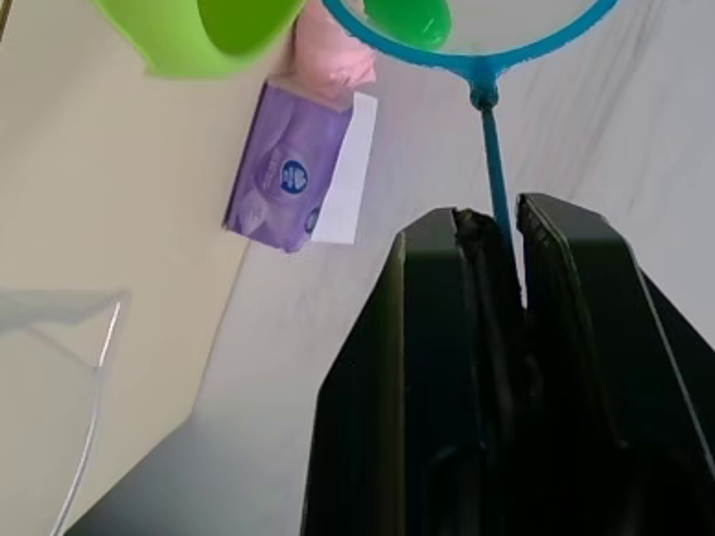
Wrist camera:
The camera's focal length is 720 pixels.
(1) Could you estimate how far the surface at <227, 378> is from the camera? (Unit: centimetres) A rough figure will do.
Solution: approximately 69 centimetres
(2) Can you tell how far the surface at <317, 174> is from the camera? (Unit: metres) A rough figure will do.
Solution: approximately 0.51 metres
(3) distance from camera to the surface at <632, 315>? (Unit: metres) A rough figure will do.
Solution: approximately 0.07 metres
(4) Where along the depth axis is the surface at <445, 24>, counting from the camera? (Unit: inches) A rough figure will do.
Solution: approximately 6 inches
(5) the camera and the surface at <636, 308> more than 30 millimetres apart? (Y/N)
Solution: Y
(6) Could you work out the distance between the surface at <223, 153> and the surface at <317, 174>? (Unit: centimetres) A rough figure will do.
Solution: approximately 7 centimetres
